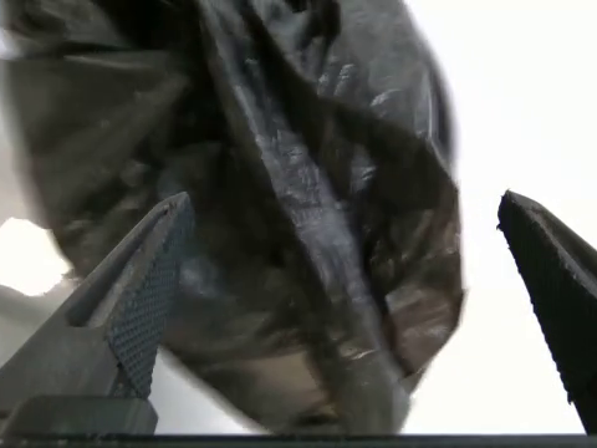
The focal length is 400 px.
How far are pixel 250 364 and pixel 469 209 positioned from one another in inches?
13.40

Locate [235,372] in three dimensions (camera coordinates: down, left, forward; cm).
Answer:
(7.4, 3.1, 20.2)

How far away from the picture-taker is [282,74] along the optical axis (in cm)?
17.0

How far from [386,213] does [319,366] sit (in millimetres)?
80

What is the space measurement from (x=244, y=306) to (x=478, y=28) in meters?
0.389

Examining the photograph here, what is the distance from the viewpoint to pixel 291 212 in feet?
0.558

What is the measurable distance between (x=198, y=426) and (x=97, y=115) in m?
0.372

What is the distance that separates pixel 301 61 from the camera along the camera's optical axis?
0.167m

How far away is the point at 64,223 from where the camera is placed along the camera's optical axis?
7.58 inches

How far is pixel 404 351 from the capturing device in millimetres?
187

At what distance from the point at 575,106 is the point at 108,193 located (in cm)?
43.4

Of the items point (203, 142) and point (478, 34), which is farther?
point (478, 34)

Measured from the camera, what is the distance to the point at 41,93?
18.2 cm

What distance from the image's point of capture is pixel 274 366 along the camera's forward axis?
201 mm

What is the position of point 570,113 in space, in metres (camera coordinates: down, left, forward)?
(-0.113, -0.279, 0.394)

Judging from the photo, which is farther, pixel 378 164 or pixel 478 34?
pixel 478 34

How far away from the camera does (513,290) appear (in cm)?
45.3

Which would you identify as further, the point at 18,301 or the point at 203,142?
the point at 18,301

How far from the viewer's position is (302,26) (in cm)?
17.3

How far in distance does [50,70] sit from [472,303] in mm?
444

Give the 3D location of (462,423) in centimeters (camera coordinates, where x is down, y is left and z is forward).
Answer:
(22.2, -18.2, 43.6)
